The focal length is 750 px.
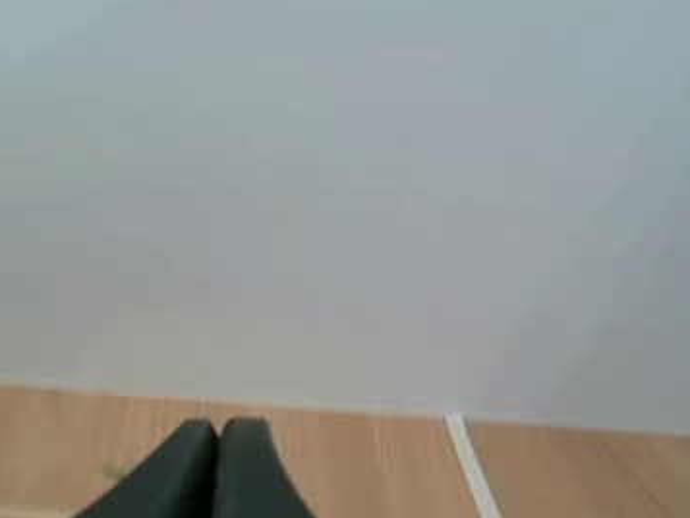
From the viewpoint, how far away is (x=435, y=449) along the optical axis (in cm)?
49.8

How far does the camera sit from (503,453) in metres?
0.505

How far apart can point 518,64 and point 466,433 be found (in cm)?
24.8

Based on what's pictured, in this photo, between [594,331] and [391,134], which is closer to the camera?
[391,134]

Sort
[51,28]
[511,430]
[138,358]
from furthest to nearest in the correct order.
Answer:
[511,430] → [138,358] → [51,28]

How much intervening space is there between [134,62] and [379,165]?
6.08 inches

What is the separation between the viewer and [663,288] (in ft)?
1.671

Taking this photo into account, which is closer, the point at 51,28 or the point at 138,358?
the point at 51,28

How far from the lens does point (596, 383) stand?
0.535 m

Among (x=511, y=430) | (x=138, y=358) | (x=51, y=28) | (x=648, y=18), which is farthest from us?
(x=511, y=430)

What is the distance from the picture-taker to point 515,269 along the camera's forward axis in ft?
1.620

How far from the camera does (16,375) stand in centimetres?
49.4

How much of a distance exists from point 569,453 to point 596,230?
153mm

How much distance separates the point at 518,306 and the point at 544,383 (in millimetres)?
66

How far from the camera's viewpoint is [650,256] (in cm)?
49.9

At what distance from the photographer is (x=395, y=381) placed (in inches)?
20.48

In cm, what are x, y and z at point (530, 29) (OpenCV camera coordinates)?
(10.5, -13.0, 42.8)

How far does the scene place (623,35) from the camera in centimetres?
43.5

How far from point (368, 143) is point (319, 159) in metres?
0.030

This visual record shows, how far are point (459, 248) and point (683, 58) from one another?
0.172m

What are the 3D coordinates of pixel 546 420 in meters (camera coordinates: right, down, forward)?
(0.143, 0.115, 0.543)

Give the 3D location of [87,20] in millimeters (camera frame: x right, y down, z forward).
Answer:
(-141, -131, 402)

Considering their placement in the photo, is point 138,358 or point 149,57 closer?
point 149,57
